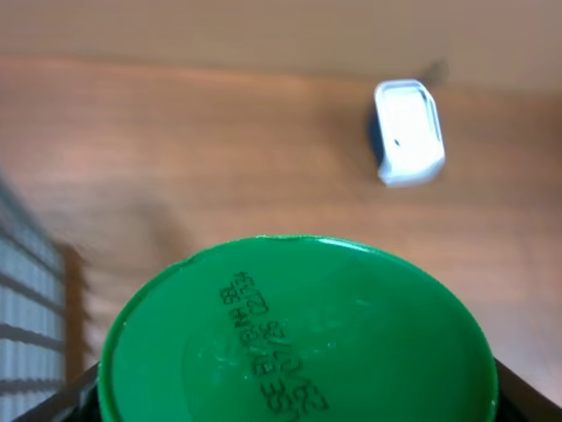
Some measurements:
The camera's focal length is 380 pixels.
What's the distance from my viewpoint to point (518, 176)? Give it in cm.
62.1 centimeters

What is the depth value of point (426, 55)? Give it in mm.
602 millimeters

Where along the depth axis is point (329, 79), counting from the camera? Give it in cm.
64.4 centimeters

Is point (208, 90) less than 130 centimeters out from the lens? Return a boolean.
True

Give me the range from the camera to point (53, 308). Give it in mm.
385 millimeters

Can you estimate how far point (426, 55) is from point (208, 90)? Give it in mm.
354 millimeters

